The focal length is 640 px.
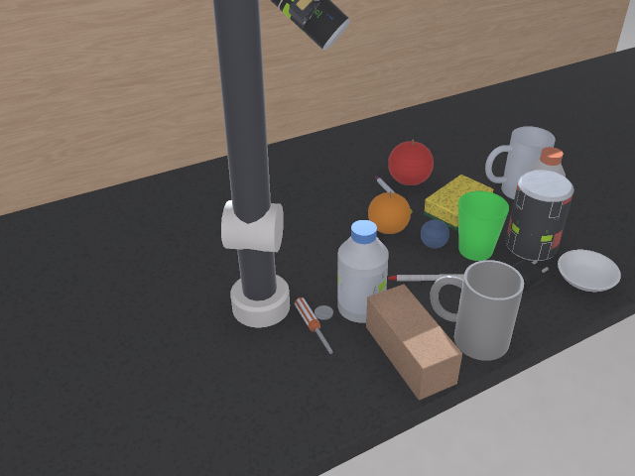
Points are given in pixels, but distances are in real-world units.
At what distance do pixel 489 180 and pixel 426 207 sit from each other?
0.15 m

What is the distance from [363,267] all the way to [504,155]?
491 millimetres

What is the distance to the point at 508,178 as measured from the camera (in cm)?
100.4

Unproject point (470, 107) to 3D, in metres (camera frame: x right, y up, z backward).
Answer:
(0.303, 0.258, -1.260)

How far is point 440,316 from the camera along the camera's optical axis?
2.670ft

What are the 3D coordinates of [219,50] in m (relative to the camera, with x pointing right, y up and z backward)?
(-0.093, 0.179, -0.622)

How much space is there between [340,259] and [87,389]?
0.32 meters

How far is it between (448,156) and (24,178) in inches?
28.46

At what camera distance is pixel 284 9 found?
1.04 metres

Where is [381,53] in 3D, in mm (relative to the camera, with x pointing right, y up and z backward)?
(131, 378, -1313)

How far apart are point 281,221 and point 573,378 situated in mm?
1367

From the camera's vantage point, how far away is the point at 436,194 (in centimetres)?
97.3

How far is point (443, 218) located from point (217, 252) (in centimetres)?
33.4

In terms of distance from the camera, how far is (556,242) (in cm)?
87.7

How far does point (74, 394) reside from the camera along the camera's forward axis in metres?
0.73

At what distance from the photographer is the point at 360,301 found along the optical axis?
786mm

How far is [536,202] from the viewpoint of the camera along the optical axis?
0.83m

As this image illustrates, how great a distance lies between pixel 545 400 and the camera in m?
1.75
